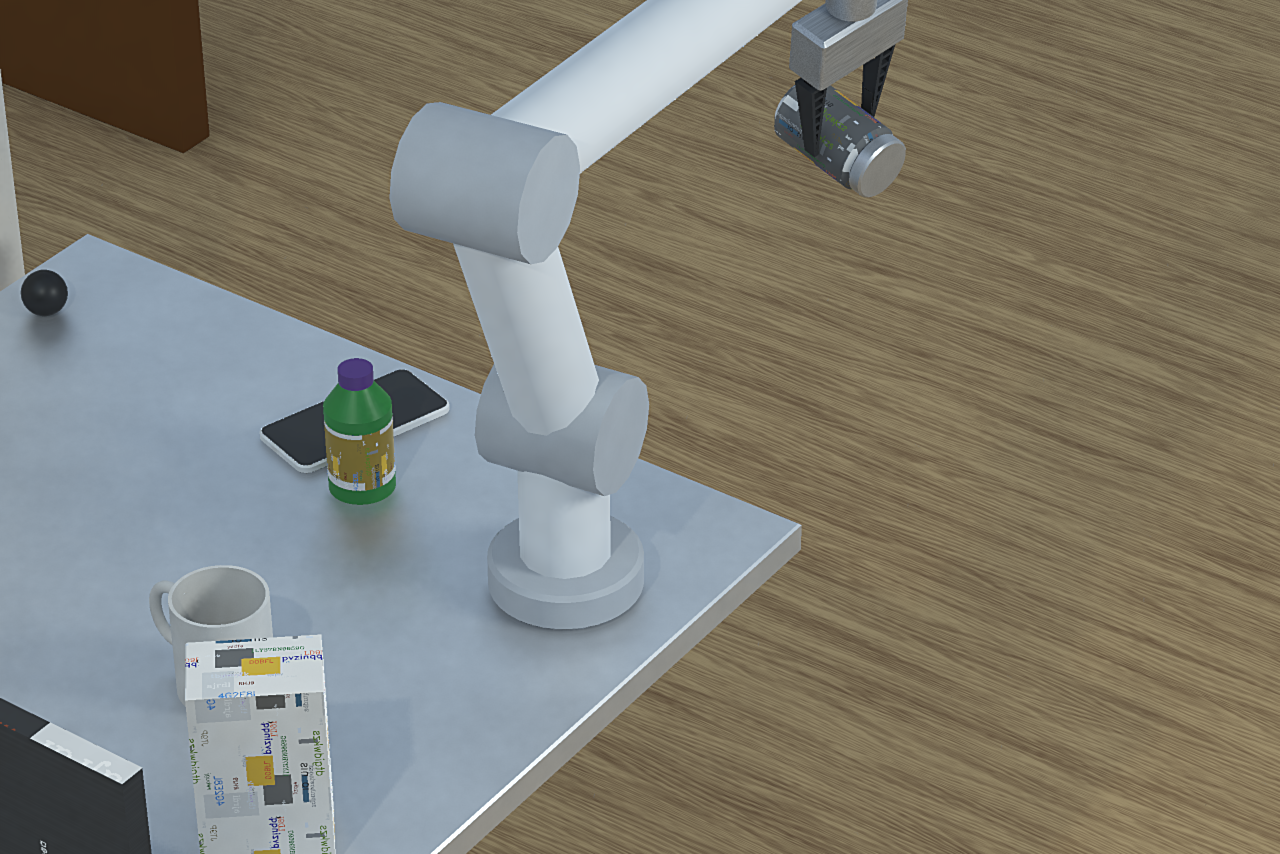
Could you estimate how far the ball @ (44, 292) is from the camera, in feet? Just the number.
11.4
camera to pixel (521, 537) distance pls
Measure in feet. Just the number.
10.2
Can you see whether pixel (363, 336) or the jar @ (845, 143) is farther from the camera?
pixel (363, 336)
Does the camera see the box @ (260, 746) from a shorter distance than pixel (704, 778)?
Yep
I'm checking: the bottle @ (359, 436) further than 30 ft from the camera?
Nope
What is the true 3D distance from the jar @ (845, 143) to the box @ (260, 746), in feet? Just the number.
3.0
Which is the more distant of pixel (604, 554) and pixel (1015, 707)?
pixel (1015, 707)
